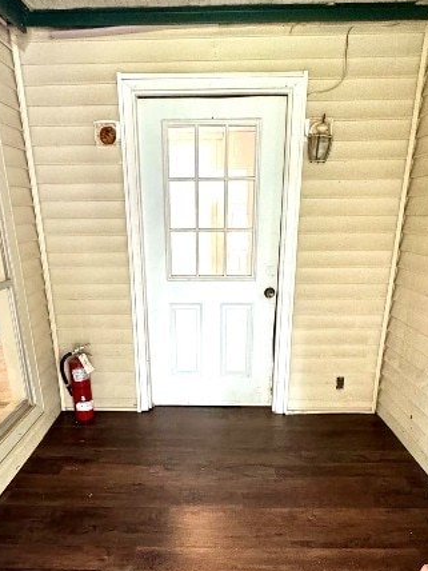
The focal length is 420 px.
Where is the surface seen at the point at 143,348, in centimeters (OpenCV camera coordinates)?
(-50, 46, 289)

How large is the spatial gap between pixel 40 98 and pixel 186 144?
88 centimetres

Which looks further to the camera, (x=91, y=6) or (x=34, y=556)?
(x=91, y=6)

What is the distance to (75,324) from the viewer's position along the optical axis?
2859 millimetres

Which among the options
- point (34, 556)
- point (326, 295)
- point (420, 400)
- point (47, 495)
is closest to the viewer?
point (34, 556)

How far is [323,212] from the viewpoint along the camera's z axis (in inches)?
108

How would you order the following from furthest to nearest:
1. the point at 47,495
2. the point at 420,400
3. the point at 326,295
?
the point at 326,295, the point at 420,400, the point at 47,495

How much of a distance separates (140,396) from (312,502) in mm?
1433

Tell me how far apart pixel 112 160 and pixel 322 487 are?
2237mm

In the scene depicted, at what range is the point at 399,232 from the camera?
2.77 meters

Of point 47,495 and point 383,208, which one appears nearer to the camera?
point 47,495

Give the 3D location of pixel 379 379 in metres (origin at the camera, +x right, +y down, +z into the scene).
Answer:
(1.14, 0.68, 2.89)

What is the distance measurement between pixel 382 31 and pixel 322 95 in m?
0.42

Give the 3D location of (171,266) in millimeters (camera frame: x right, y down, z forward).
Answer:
(-287, -94, 2852)

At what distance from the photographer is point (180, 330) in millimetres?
2915

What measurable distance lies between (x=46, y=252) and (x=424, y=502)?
263 cm

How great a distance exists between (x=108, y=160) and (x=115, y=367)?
4.36 ft

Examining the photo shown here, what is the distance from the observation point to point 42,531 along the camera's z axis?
5.68 ft

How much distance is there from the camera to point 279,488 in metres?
2.06

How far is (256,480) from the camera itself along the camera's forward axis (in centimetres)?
212

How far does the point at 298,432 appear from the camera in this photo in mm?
2644

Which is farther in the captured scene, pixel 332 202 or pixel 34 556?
pixel 332 202

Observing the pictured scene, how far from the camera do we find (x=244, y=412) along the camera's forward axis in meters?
2.91
